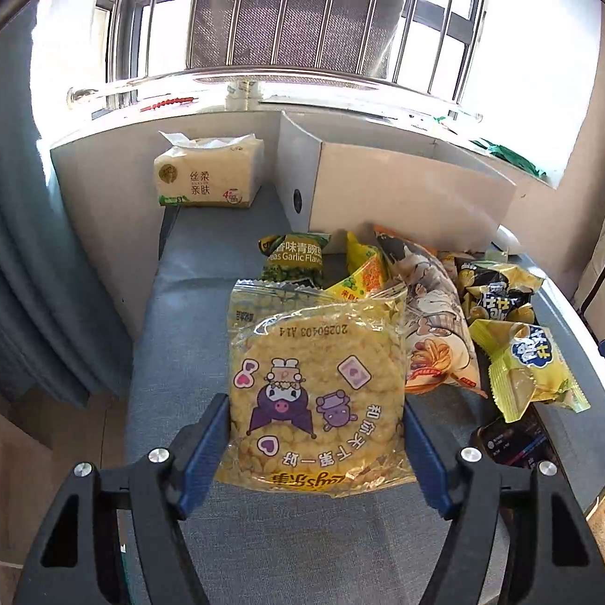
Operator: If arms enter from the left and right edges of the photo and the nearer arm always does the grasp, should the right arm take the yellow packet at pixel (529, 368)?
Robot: Yes.
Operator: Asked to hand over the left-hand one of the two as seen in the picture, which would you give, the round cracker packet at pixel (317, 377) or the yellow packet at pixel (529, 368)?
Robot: The round cracker packet.
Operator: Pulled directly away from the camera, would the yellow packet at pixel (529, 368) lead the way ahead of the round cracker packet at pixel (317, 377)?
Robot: Yes.
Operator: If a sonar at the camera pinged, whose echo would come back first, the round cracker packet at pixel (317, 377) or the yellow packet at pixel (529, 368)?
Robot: The round cracker packet.
